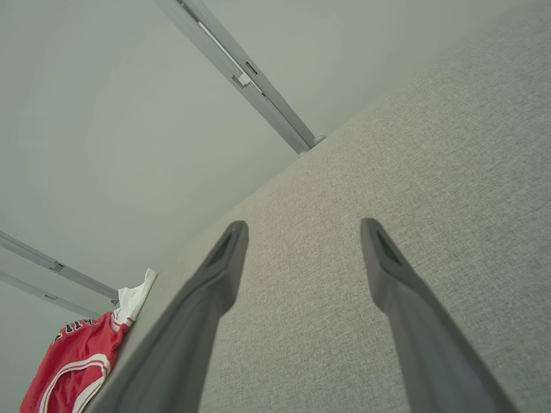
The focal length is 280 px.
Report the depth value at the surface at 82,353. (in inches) About 19.1 inches from the camera.
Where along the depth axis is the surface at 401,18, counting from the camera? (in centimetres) Maybe 59.2 centimetres.
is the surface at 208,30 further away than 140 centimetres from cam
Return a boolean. false
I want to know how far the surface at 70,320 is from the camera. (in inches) Its depth is about 39.4 inches.
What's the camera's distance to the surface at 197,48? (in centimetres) 63.3 centimetres.
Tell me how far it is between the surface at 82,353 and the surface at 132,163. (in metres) Approximately 0.495 metres.
